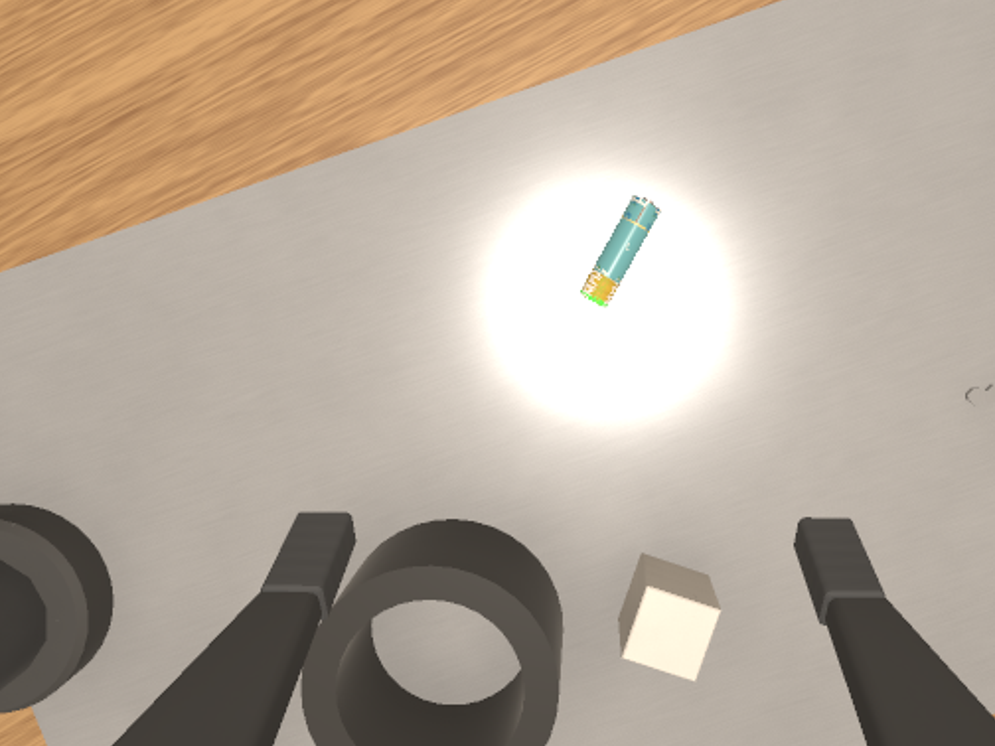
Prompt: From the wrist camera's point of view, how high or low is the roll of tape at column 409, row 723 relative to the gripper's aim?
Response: Target offset 22.5 cm down.

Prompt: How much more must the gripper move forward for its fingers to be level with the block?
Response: 11.4 cm more.

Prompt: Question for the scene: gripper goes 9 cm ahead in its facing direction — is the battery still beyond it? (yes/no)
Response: Yes

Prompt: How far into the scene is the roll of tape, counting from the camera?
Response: The roll of tape sits about 32.1 cm away.

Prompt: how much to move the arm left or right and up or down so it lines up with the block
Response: Roughly 3.6 cm to the right and 16.7 cm down.

